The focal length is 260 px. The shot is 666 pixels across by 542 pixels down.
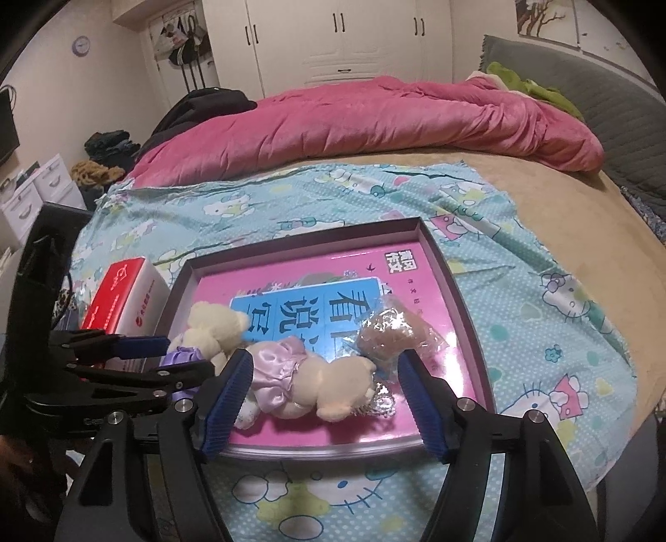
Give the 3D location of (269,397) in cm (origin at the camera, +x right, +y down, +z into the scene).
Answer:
(-4.4, 8.6, 15.8)

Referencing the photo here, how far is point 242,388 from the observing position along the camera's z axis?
99mm

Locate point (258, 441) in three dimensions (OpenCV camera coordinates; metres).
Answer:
(-0.059, 0.135, 0.166)

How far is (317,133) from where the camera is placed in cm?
49.4

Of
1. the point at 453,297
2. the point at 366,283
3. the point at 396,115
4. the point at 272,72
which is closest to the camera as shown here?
the point at 453,297

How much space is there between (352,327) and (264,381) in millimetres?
97

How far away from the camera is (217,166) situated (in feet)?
1.617

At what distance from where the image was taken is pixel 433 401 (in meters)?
0.078

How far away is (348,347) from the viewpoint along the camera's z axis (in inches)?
8.48

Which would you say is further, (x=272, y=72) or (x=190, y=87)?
(x=190, y=87)

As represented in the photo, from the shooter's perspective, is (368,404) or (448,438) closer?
(448,438)

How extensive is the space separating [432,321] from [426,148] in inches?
19.64

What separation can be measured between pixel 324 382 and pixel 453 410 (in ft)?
0.342

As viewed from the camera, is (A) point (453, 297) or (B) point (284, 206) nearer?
(A) point (453, 297)

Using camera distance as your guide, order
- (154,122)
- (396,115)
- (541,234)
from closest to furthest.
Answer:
(541,234)
(396,115)
(154,122)

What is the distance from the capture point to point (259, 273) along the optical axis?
0.983ft

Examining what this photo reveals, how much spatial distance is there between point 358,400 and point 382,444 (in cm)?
4.6

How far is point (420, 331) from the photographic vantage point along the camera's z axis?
0.598 feet

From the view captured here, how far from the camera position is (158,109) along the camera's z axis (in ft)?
7.145

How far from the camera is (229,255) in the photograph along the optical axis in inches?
11.88

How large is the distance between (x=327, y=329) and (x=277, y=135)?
0.456 meters

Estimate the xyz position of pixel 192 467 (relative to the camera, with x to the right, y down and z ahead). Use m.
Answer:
(-0.037, 0.051, 0.045)

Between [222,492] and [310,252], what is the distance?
0.887 ft
